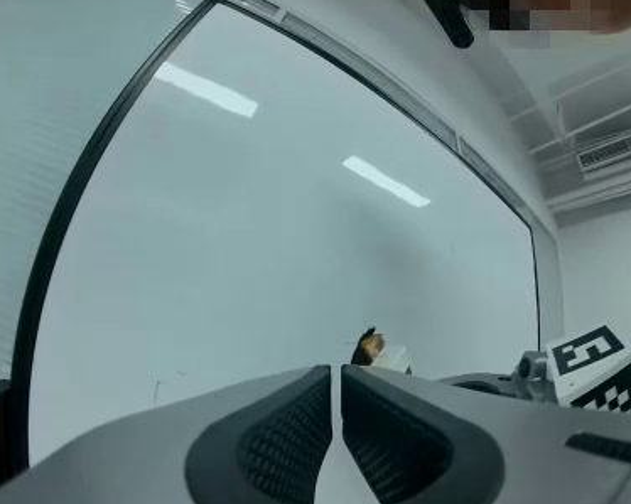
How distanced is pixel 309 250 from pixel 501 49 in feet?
7.937

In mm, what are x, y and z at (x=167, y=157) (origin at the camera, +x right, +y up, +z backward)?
(-156, 98, -240)

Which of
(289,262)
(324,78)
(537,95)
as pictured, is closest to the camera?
(289,262)

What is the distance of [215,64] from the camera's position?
0.921 ft

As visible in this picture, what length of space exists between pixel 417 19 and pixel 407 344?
2221 mm

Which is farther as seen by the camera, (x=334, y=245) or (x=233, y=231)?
(x=334, y=245)

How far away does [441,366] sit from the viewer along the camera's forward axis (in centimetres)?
38.4

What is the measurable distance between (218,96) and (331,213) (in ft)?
0.677

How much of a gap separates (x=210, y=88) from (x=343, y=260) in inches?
10.88

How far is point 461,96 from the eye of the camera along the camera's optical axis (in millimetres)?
1412

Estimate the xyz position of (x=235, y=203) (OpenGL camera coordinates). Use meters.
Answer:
(-0.087, 0.053, -0.269)

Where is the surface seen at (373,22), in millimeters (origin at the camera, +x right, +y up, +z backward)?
(291, 1242, -1067)

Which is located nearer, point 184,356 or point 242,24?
point 184,356

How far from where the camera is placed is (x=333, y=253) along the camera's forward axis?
319 mm

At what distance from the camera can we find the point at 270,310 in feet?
0.878

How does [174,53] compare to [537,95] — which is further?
[537,95]

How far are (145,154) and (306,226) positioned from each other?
19.4 cm

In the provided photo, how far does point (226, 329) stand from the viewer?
243 millimetres

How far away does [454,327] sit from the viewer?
42.0 centimetres

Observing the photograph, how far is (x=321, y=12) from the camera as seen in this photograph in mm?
873

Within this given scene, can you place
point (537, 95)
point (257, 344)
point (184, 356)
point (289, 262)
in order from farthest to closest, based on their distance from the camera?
point (537, 95) → point (289, 262) → point (257, 344) → point (184, 356)

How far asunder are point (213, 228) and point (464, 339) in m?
0.472

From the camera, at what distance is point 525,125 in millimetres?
1995
